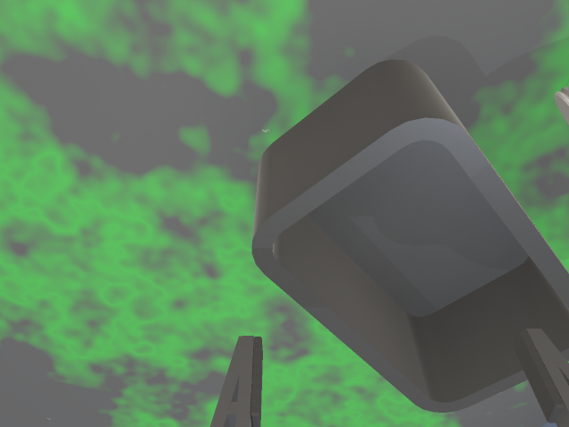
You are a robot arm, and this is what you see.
How far past the fingertips, in the pointing direction, is the tray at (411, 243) in millimetres? Return JSON. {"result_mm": 51}
How far must you still advance to be level with point (315, 295) in millimetres? Return JSON. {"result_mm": 15}
Work out how far left or right the tray is from the claw. Measure in millimetres. Return JSON. Use signs: + is right. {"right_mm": 18}
am i left of point (315, 295)
Return JSON. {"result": false}
left or right of the jaws: point (124, 362)
Return JSON. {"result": "left"}
How far to the left or right of where the gripper is pointing is point (359, 143) in millimetres? Return JSON. Count right as positive. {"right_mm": -8}
Along the line the hand is pointing, how far ahead of the fingertips does point (359, 143) lie in millimetres? Return JSON. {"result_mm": 20}
